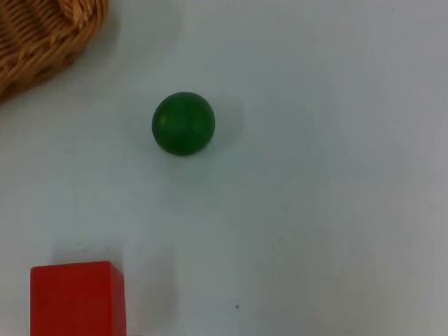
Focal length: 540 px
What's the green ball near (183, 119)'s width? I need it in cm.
4.2cm
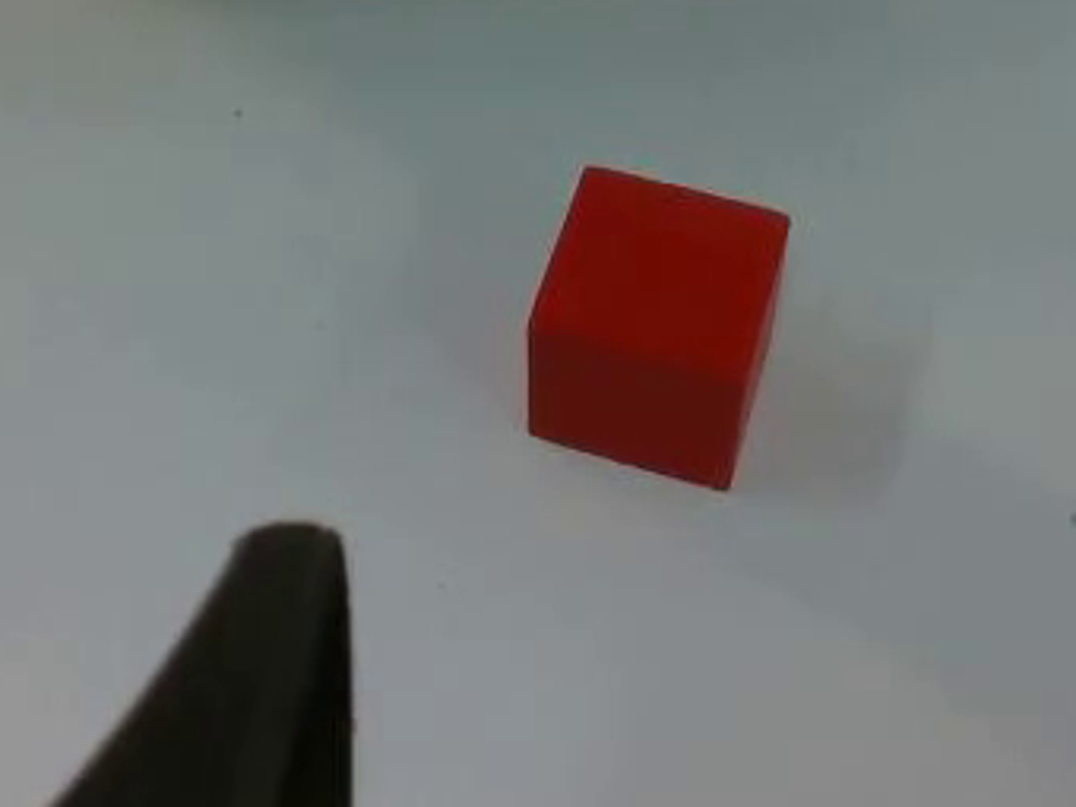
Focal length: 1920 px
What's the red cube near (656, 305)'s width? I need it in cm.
5.0cm
